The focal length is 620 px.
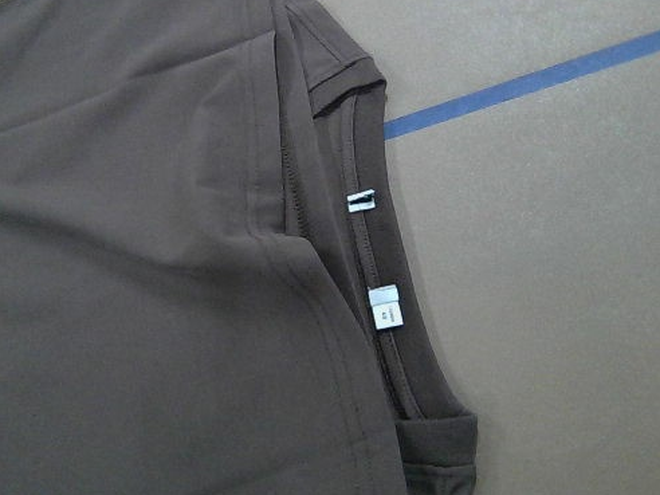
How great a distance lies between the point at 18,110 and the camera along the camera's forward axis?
0.393 m

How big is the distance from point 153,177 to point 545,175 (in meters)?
0.204

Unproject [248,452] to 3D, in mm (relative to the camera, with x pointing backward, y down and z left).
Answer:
(-277, 92, 36)

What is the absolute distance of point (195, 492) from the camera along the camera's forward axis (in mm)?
278

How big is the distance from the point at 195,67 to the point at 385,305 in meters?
0.187

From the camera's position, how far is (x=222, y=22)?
36.7cm

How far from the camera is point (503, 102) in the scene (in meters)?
0.298

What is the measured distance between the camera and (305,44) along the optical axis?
342mm

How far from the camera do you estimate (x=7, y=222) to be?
1.198ft

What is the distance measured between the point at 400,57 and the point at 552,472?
0.682ft

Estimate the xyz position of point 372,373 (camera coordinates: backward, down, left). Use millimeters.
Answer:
(-267, 54, -18)

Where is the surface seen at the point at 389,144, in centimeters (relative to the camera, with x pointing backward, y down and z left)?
(-30.9, -5.1, -2.9)

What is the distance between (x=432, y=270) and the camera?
0.924 feet

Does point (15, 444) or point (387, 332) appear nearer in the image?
point (387, 332)

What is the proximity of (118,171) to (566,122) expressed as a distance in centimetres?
23.9

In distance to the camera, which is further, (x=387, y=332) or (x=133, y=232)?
(x=133, y=232)

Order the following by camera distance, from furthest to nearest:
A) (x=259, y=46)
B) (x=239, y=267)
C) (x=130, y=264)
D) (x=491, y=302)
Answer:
(x=259, y=46) → (x=130, y=264) → (x=239, y=267) → (x=491, y=302)

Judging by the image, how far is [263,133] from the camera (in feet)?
1.081

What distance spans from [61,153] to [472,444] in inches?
11.21

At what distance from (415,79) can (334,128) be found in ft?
0.155

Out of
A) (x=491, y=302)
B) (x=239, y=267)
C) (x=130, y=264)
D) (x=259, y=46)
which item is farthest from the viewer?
(x=259, y=46)

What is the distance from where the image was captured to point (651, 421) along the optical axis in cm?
23.8

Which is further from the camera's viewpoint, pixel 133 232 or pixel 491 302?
pixel 133 232
